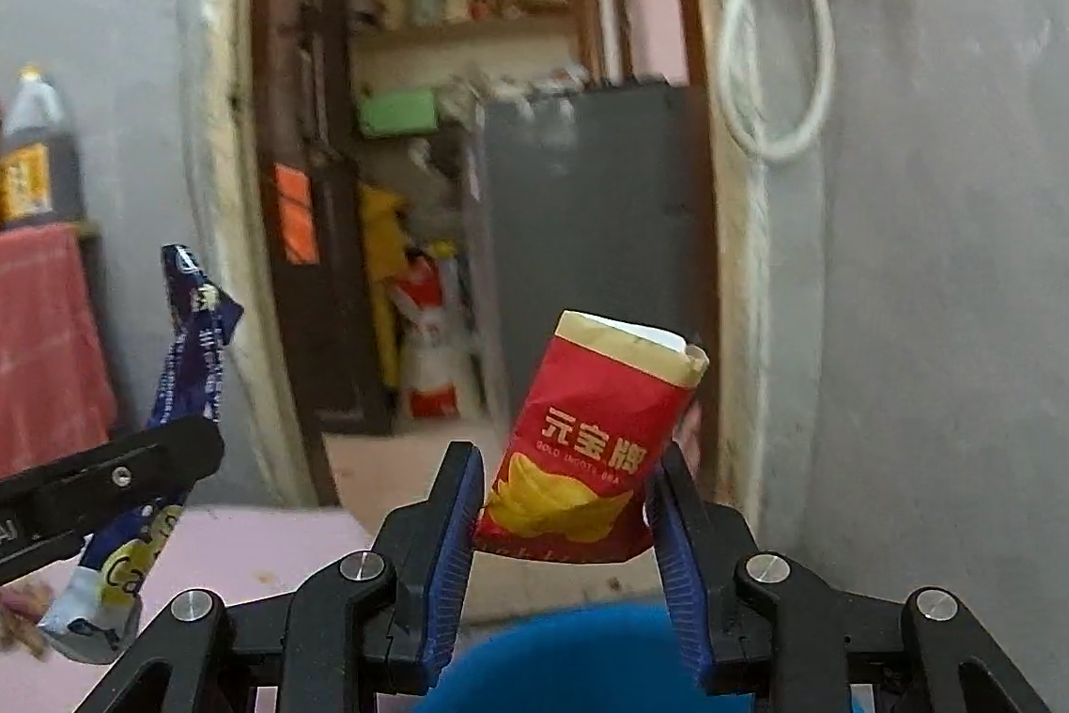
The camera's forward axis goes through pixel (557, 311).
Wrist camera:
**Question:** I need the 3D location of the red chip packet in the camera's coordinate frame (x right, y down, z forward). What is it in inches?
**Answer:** (0.2, 1.0, 3.6)

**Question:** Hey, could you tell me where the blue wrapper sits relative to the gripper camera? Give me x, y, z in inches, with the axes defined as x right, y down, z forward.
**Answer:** (-4.3, 0.7, 5.7)

